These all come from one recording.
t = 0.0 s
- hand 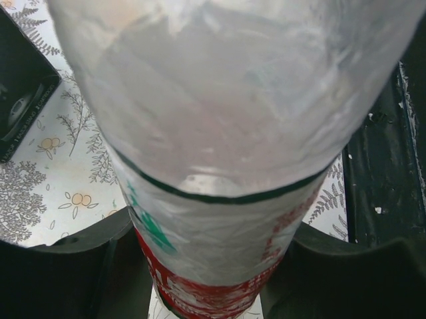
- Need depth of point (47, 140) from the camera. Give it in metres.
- 0.236m
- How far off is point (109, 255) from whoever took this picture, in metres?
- 0.071m
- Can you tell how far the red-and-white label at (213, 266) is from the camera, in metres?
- 0.067m
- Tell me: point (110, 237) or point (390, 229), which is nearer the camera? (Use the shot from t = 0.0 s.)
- point (110, 237)
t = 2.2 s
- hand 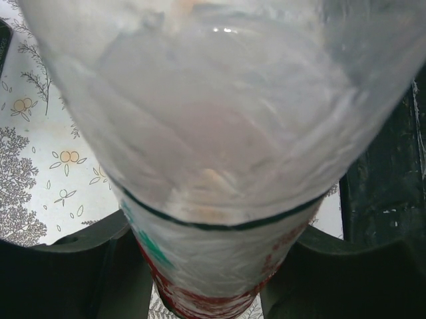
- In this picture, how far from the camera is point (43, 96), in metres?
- 0.225m
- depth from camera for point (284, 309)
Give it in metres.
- 0.083m
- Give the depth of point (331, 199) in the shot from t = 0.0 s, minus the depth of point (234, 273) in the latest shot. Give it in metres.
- 0.157m
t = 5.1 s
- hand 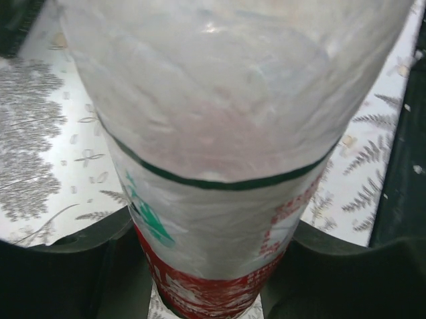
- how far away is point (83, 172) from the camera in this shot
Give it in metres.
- 0.196m
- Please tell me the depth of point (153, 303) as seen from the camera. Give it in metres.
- 0.204m
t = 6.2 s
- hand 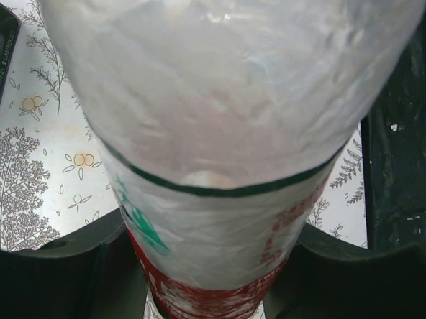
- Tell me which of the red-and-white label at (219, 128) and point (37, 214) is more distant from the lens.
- point (37, 214)
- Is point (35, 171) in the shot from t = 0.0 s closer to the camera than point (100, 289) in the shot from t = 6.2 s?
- no
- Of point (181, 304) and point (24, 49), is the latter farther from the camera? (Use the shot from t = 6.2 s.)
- yes
